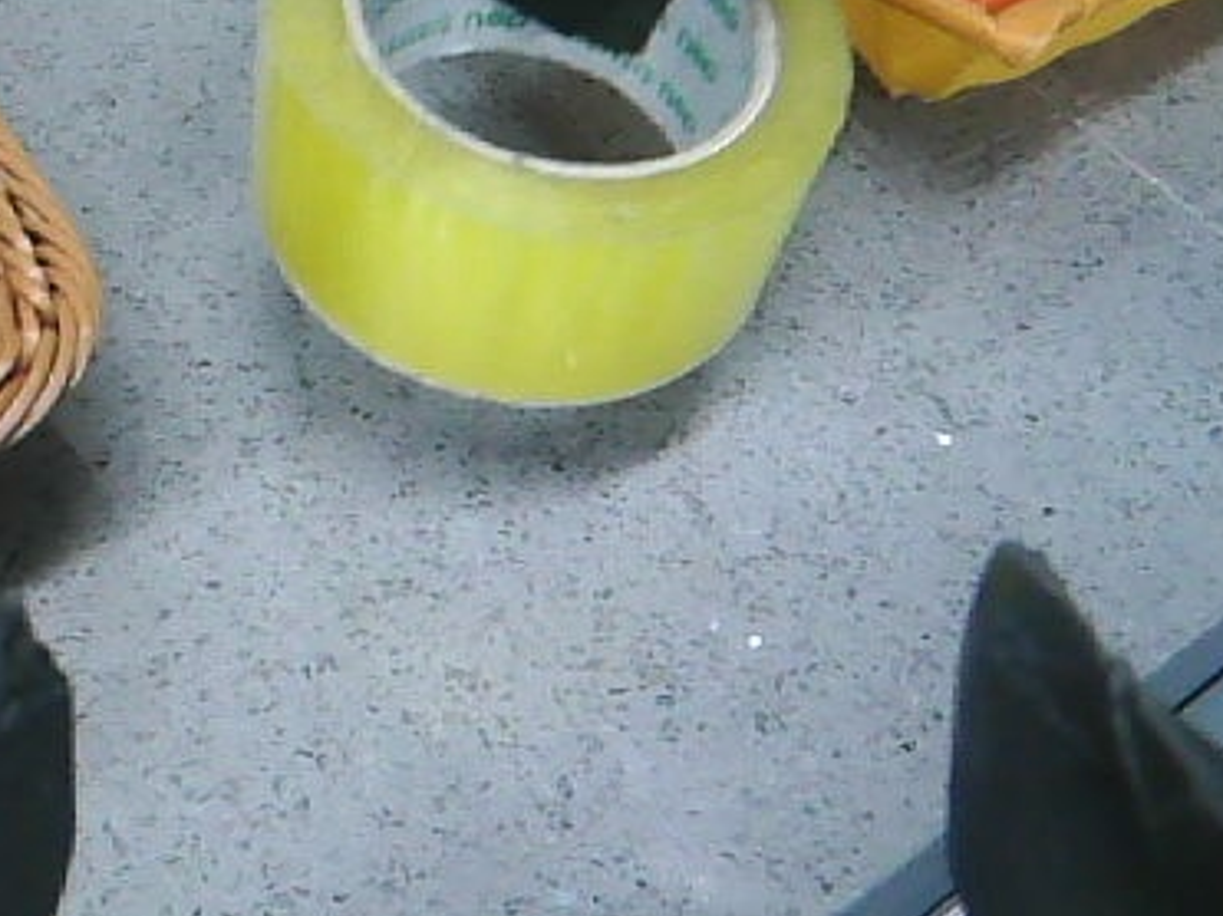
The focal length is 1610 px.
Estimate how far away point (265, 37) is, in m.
0.299
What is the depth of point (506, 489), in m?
0.348
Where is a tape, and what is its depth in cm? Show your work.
Position in the image: (502, 275)
Edges: (263, 15), (784, 230)
Span in the image = √((784 - 263)² + (230 - 15)²) = 564 px
True span ≈ 10.5 cm
Distance = focal length × true span / span in the image = 1610 × 10.5 / 564 = 30.0 cm
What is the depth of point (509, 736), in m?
0.311
